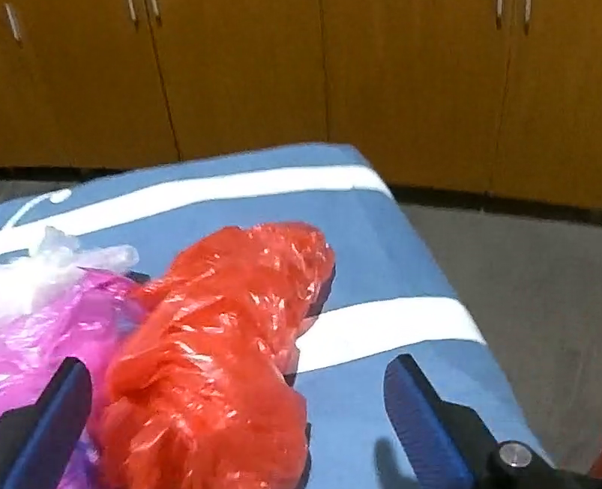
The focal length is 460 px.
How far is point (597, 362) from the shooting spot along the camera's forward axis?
730mm

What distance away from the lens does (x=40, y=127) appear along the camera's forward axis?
44.06 inches

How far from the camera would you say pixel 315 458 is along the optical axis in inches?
6.59

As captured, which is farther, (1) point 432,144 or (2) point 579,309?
(1) point 432,144

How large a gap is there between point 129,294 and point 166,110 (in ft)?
3.116

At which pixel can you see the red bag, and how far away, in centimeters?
(220, 373), 13.9 centimeters

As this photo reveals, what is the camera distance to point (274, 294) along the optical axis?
180mm

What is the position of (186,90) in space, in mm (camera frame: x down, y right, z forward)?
(-350, -253, 980)

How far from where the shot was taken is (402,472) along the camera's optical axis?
0.528ft

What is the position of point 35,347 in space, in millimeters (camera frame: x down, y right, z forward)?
(40, -100, 151)

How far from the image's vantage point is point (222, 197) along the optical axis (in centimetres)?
29.8

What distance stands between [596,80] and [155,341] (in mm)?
988

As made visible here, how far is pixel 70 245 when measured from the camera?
222 millimetres

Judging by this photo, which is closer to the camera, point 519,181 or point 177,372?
point 177,372

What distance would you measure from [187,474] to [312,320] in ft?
0.359

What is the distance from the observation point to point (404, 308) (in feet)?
0.725

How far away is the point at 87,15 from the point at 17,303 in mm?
962

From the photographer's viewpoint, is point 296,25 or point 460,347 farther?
point 296,25
